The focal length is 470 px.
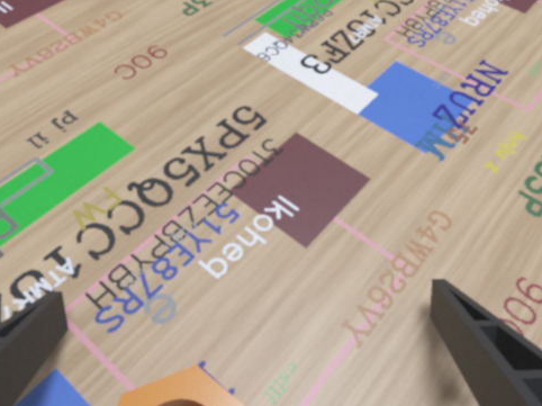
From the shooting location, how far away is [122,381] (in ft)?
0.44

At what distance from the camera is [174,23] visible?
8.92 inches

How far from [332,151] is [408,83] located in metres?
0.05

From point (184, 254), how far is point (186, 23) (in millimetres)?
125

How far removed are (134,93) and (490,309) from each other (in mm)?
157

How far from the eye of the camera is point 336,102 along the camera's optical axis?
19.6cm

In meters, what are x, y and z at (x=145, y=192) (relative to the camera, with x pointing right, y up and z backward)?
(-0.044, 0.004, -0.170)

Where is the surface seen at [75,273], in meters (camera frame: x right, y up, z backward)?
(-0.061, -0.022, -0.152)

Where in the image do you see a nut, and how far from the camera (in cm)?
(170, 404), 11.7 cm

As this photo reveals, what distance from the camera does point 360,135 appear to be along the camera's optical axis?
185mm

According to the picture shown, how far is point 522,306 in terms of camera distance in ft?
0.47

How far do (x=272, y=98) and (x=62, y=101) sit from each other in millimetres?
86

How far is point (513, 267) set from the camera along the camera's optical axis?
0.15 meters

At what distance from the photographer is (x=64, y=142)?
0.602 feet

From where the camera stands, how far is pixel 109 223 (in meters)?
0.16
